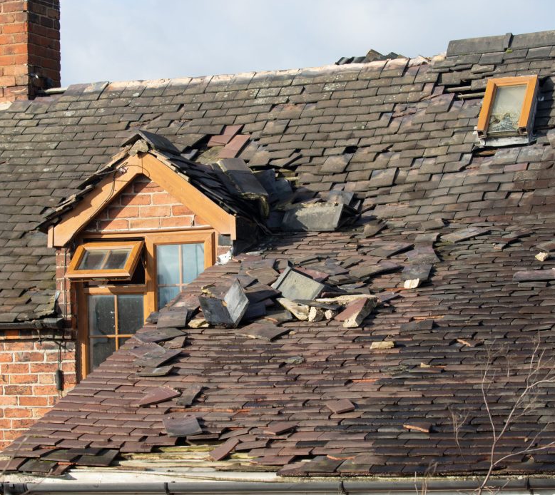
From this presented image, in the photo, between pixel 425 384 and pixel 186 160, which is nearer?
pixel 425 384

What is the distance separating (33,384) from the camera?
12626mm

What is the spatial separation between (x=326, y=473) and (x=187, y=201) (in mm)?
5060

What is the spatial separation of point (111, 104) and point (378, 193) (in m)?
4.76

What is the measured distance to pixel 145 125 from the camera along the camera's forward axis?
14870 millimetres

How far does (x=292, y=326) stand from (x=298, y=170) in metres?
3.69

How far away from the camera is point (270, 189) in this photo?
522 inches

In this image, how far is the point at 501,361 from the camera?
885 centimetres

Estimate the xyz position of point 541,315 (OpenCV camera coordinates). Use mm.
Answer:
(2383, 614, 9498)

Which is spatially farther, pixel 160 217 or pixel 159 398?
pixel 160 217

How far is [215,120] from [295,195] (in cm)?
216

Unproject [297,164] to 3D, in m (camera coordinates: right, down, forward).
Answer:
(0.25, -1.07, 13.58)

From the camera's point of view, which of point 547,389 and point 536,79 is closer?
point 547,389

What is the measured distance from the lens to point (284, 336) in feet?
33.0

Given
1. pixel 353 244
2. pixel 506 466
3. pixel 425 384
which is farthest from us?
pixel 353 244

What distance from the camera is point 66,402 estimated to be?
948cm

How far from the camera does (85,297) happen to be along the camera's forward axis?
12.6 meters

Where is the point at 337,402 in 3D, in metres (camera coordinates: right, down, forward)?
(0.49, 1.27, 8.62)

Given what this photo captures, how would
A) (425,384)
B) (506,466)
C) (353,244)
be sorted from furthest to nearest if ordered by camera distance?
(353,244) → (425,384) → (506,466)

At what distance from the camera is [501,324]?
9443mm

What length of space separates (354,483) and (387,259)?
4.10 m

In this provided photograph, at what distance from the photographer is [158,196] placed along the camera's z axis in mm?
12283

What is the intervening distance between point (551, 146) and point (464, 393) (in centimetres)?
499
